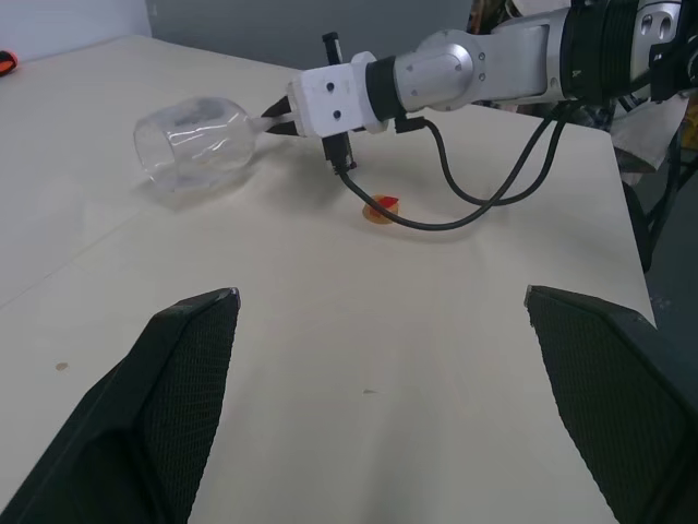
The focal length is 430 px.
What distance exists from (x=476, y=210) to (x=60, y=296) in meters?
0.32

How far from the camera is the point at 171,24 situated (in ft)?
2.53

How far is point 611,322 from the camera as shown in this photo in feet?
0.24

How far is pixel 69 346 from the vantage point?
23.7 centimetres

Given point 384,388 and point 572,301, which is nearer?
point 572,301

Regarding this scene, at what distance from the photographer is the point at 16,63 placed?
593 millimetres

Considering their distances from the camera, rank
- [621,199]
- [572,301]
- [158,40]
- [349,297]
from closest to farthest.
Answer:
[572,301] → [349,297] → [621,199] → [158,40]

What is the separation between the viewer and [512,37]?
0.941 ft

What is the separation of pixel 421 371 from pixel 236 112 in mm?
265

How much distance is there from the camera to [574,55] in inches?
10.64

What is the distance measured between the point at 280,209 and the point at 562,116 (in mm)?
226

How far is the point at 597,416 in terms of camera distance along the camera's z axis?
0.248 ft

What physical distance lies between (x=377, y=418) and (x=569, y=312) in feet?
0.50

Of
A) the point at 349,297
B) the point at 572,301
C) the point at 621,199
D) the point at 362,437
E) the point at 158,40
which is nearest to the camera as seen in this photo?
the point at 572,301

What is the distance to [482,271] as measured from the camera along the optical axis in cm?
31.2

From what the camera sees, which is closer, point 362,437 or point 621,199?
point 362,437

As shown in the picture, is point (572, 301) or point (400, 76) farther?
point (400, 76)

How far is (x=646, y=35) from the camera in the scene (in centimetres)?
24.8

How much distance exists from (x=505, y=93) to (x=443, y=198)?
0.11 meters

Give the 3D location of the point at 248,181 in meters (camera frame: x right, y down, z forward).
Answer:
(-0.090, -0.074, 0.385)

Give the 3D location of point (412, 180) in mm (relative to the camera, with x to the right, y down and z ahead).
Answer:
(60, -79, 404)

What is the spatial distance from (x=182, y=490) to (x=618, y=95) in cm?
32.0

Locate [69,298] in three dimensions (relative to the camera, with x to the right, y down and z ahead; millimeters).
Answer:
(-173, 21, 264)
